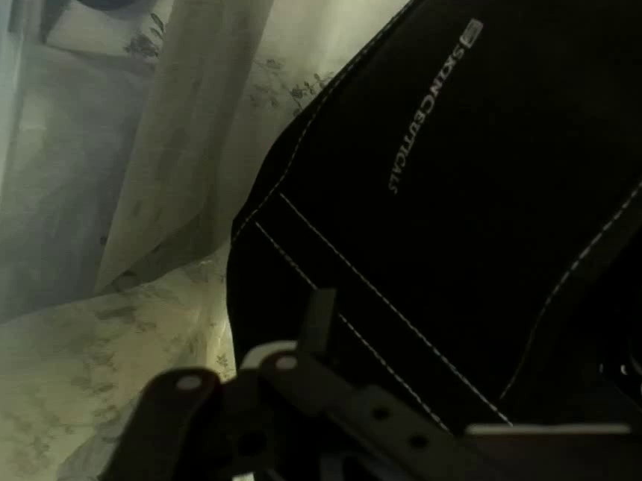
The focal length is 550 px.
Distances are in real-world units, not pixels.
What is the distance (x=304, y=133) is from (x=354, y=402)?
0.794 feet

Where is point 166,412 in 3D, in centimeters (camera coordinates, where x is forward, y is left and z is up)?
(10.2, 2.7, -3.1)

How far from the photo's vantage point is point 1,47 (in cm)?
11.8

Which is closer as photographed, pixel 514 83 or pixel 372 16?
pixel 514 83

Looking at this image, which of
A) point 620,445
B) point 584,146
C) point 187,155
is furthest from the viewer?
point 187,155

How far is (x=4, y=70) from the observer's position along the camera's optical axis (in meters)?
0.120

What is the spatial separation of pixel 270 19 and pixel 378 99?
0.127 meters

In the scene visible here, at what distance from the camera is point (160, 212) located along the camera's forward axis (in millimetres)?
241

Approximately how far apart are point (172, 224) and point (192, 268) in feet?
0.539

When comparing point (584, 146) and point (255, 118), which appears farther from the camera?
point (255, 118)

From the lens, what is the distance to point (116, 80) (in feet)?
0.973

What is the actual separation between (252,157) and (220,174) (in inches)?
1.07

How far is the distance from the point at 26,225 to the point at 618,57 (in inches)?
8.79

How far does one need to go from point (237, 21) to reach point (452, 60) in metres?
0.088

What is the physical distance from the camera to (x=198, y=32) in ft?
0.635

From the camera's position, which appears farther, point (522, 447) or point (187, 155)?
point (187, 155)

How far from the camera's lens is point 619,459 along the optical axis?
8.4cm

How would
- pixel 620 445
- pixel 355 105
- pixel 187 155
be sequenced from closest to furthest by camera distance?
pixel 620 445 → pixel 187 155 → pixel 355 105

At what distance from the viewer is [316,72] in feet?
1.204

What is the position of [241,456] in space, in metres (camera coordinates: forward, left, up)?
(0.116, 0.016, -0.045)

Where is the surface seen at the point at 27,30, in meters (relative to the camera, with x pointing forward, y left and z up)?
(0.118, 0.058, 0.042)

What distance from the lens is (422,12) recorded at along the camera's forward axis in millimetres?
253

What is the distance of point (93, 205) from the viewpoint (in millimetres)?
256
